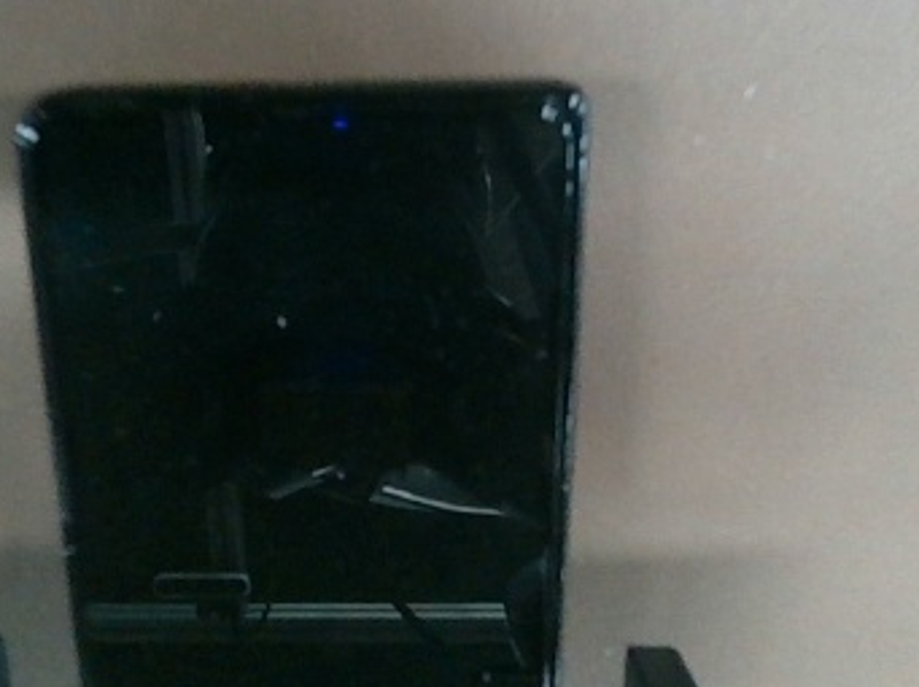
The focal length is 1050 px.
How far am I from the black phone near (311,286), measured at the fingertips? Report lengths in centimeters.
6.8
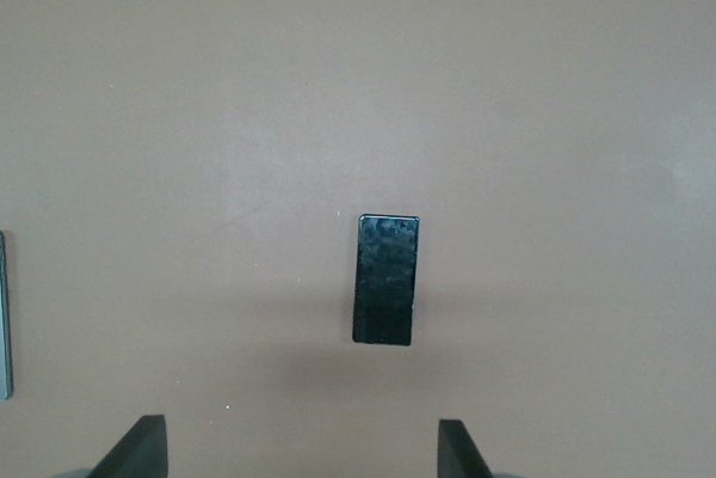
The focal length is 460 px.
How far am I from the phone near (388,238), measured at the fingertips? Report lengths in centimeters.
41.0
